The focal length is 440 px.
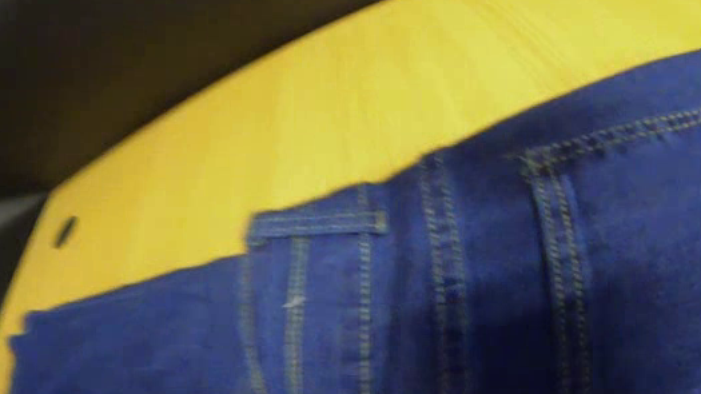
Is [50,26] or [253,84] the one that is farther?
[253,84]

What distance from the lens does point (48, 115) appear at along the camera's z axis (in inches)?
15.29

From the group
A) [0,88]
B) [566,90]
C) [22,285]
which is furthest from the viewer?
[22,285]

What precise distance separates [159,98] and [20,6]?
20.0 cm

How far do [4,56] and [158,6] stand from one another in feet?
0.545

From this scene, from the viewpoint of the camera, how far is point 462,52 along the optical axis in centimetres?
29.1

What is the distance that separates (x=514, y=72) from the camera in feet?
0.843

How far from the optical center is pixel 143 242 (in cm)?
35.0

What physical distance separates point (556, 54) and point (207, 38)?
306 millimetres

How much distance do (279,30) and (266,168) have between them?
0.585 feet

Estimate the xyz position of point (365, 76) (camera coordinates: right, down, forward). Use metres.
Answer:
(0.016, -0.107, 0.326)

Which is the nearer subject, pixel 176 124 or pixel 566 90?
pixel 566 90

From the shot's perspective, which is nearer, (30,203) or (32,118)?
(32,118)

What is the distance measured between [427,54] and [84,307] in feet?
1.275

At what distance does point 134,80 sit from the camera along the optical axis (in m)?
0.397

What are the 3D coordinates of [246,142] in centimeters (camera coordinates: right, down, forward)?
(-8.6, -5.4, 35.3)

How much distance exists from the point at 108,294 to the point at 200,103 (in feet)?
0.832

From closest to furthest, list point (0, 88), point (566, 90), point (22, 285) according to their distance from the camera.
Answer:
point (566, 90) → point (0, 88) → point (22, 285)

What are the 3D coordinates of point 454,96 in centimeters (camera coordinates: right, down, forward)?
(7.1, -7.4, 26.9)

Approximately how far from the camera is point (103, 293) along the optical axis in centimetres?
32.7

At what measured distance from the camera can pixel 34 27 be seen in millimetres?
287

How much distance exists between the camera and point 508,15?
292mm

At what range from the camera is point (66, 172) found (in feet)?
1.633
